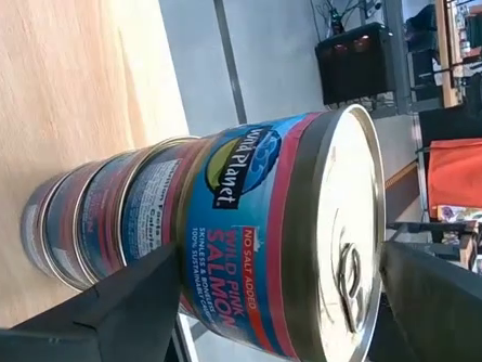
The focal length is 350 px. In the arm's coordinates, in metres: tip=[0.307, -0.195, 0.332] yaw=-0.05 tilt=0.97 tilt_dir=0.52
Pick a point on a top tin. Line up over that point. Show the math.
Top tin: pixel (278, 234)
Going straight down, the gripper lands at: (287, 255)
Offset right in the image ≈ -0.014 m
Offset up in the image ≈ 0.006 m
Image right, in the arm's axes = (cos(yaw), sin(yaw)) = (cos(-0.05), sin(-0.05)) = (0.999, -0.050)
Image up, in the arm's axes = (-sin(yaw), cos(yaw)) = (0.050, 0.999)
Move = offset right × image right + offset up × image up = -0.014 × (0.999, -0.050) + 0.006 × (0.050, 0.999) = (-0.014, 0.007) m
Goal = tip + move = (0.307, -0.195) + (-0.014, 0.007) = (0.293, -0.188) m
Length of the move = √((-0.014)² + 0.007²) = 0.016 m
Lined up before moving (within 0.02 m)? 0.016 < 0.02, so yes
